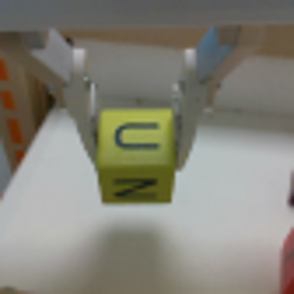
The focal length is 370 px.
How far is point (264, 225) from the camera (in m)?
0.239
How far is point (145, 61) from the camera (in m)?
0.306
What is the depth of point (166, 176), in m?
0.203
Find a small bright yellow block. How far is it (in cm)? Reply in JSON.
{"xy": [134, 159], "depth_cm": 19.5}
